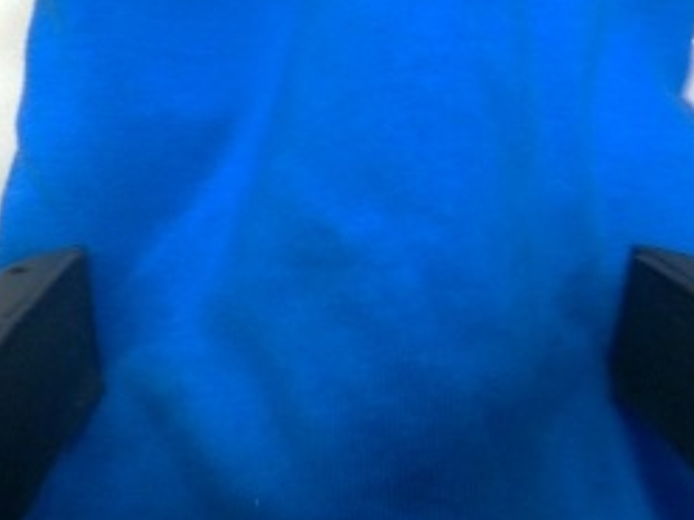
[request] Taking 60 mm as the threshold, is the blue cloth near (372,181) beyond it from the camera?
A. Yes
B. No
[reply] A.
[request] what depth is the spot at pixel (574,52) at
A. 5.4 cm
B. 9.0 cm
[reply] B.
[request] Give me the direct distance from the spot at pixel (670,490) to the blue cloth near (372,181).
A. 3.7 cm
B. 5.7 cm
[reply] B.
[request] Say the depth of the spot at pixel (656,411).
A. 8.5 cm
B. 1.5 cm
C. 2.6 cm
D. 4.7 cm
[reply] A.
